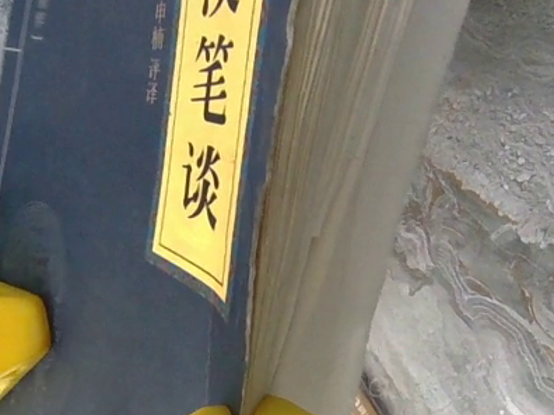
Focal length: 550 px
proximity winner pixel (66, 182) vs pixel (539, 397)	pixel (66, 182)
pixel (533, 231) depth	24.5 cm
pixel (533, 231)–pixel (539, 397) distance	7.2 cm
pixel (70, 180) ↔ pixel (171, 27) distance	5.1 cm
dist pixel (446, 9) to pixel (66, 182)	9.6 cm
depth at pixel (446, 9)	9.4 cm
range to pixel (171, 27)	10.7 cm
